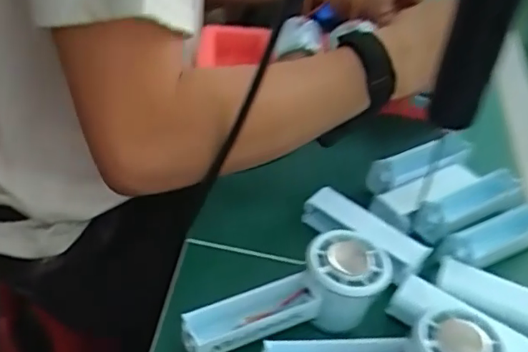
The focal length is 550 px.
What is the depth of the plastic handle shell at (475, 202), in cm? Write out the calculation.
Edges: (412, 231), (519, 181)
Real size: about 10.3 cm
Size in pixels = sqrt((519 - 412)^2 + (231 - 181)^2) = 118 px
Distance = focal length * real size / size in pixels = 550 * 10.3 / 118 = 48.0 cm
